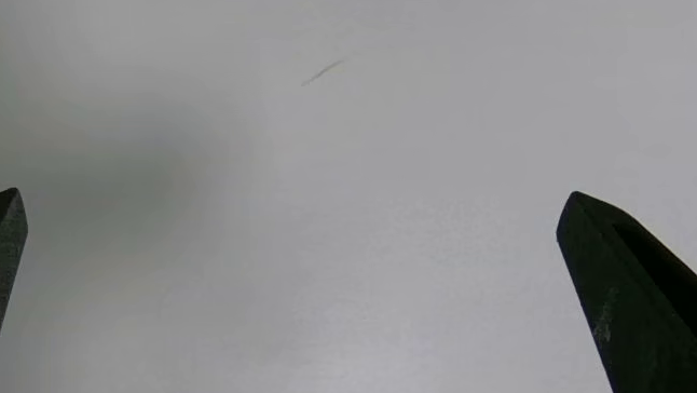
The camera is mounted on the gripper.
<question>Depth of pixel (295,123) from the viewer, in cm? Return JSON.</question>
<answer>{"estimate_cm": 31.7}</answer>
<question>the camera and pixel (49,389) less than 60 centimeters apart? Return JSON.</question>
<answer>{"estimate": true}</answer>
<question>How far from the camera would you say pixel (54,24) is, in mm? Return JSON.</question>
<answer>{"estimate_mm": 292}</answer>
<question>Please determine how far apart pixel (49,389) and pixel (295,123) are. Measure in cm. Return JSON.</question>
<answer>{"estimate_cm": 15.9}</answer>
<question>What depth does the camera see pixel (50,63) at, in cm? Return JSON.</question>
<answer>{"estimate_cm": 29.0}</answer>
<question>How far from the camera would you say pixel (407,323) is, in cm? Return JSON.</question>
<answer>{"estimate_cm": 32.6}</answer>
